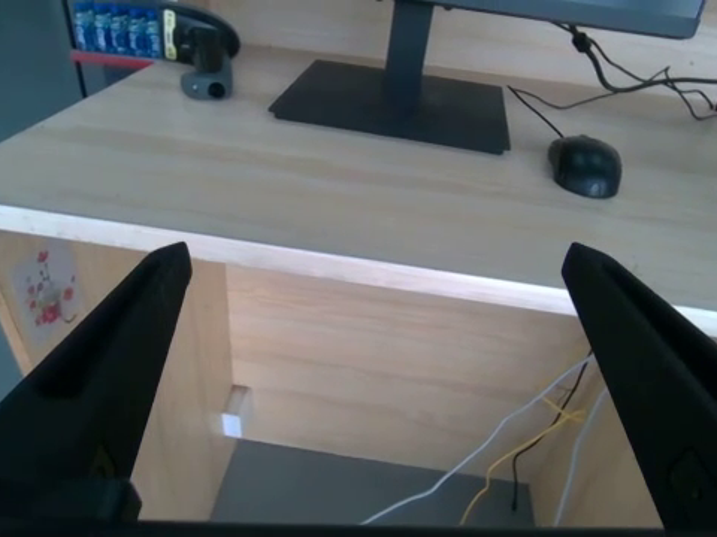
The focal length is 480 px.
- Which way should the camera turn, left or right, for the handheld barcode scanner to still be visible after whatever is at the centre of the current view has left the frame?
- left
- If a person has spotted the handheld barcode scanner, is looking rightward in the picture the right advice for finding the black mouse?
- yes
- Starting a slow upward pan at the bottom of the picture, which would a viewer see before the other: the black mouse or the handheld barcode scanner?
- the black mouse
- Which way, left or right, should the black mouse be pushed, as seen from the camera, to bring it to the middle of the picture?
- left
